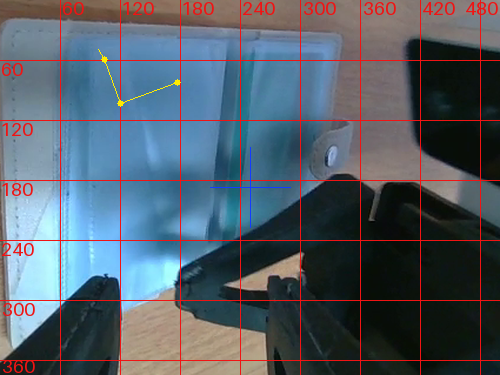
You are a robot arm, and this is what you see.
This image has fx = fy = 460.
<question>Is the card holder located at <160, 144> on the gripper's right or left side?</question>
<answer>Left.</answer>
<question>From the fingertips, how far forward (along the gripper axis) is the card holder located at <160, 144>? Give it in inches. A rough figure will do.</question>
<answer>About 3 inches.</answer>
